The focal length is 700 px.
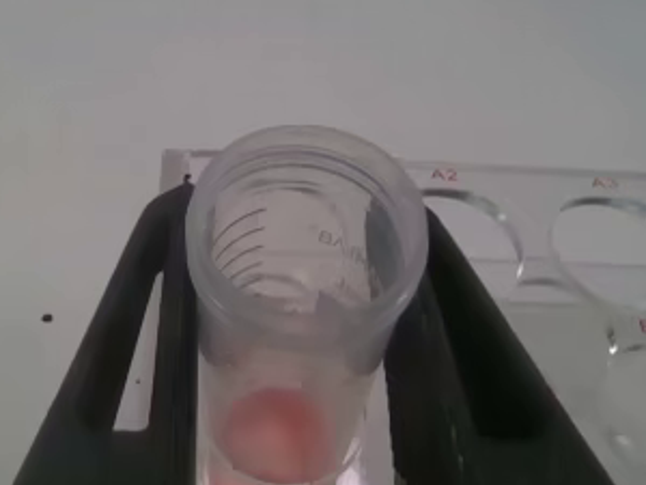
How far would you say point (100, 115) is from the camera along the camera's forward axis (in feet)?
0.80

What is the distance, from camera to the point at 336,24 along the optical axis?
29.0 cm

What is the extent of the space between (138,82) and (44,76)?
0.04 m

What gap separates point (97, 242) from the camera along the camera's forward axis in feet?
0.71

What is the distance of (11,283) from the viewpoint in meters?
0.20

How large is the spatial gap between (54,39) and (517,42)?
18.8 cm

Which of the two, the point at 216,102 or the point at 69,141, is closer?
the point at 69,141

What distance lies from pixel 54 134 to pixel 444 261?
17.4cm

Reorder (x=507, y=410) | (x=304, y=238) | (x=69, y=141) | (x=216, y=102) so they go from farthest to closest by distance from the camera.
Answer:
(x=216, y=102), (x=69, y=141), (x=304, y=238), (x=507, y=410)

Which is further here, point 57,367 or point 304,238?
point 57,367

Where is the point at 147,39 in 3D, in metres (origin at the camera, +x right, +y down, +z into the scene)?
(-0.069, -0.080, 0.268)

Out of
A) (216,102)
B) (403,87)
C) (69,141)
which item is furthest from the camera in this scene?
(403,87)

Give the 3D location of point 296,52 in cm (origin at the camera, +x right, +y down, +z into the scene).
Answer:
(-1.1, -7.5, 27.7)

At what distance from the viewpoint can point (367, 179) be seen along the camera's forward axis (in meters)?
0.12

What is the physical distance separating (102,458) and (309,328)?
0.04 meters

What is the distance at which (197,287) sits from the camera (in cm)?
10.1

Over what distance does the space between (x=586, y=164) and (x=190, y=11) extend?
164 millimetres

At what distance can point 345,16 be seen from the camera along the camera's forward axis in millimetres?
294

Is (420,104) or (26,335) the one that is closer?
(26,335)

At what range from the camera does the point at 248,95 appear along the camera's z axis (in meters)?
0.26

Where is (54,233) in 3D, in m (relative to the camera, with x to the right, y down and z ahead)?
(-0.086, -0.003, 0.214)

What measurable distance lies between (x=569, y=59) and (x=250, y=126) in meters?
0.14

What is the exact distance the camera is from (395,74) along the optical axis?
28.0cm
